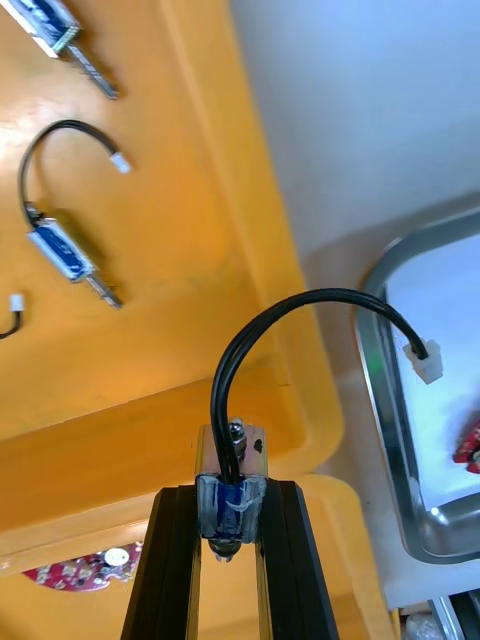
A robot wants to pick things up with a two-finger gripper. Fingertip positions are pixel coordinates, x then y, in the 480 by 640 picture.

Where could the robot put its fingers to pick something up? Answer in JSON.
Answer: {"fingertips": [[39, 265], [101, 223]]}

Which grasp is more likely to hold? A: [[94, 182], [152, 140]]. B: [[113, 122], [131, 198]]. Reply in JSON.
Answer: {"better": "A", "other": "slips"}

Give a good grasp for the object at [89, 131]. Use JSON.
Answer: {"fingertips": [[94, 177], [134, 123]]}

